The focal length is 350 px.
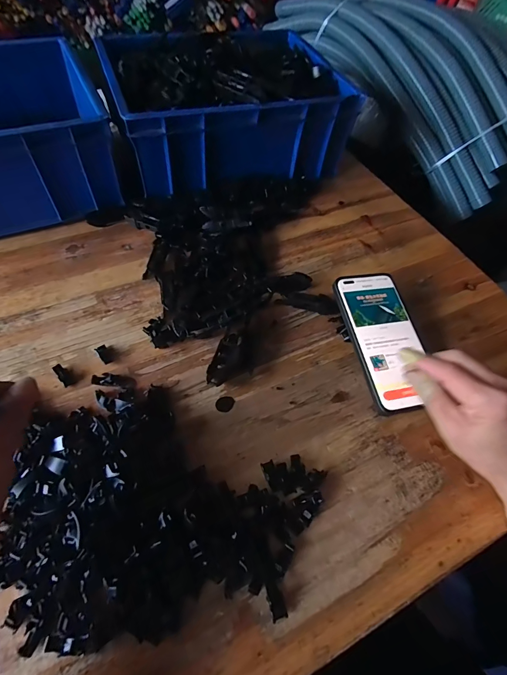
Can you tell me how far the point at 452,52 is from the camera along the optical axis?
62.9 centimetres

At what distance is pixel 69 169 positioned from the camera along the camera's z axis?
42.5cm

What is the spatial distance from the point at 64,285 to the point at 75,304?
0.117 ft

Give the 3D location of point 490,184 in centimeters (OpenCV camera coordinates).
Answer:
(44.2, -28.5, 64.6)

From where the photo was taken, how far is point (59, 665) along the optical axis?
232mm

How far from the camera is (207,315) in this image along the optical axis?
38.9 cm

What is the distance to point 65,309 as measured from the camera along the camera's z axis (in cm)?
39.8

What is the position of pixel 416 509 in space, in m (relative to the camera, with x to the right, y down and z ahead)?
(0.144, 0.153, 0.306)

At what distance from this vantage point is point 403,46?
0.644 meters

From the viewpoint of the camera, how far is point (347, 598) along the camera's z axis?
26.6 cm

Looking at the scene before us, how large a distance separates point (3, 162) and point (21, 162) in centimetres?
1.8

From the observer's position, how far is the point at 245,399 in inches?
13.97

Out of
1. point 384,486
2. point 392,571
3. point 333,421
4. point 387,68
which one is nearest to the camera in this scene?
point 392,571

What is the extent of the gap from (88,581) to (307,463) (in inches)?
7.62

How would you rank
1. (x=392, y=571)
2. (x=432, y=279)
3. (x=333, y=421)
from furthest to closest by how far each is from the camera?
(x=432, y=279)
(x=333, y=421)
(x=392, y=571)

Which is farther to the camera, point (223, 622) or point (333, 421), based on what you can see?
point (333, 421)

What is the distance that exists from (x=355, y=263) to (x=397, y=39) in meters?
0.503

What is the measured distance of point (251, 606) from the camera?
258 millimetres

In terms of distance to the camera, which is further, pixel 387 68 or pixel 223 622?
pixel 387 68

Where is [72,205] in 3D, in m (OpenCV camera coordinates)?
(-0.240, -0.176, 0.460)

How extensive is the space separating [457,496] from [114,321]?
389mm

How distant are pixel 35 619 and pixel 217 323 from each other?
281 millimetres
